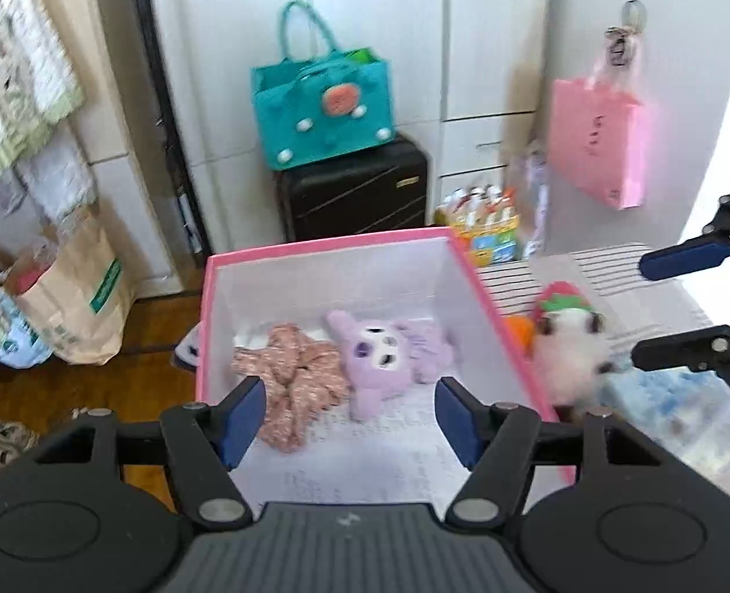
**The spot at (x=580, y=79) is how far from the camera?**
approximately 0.977 m

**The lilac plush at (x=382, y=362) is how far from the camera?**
approximately 0.354 m

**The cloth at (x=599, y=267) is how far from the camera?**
approximately 0.498 m

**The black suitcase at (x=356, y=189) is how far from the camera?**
approximately 0.951 m

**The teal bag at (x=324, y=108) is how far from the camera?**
approximately 0.840 m

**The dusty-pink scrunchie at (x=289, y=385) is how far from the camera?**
approximately 0.338 m

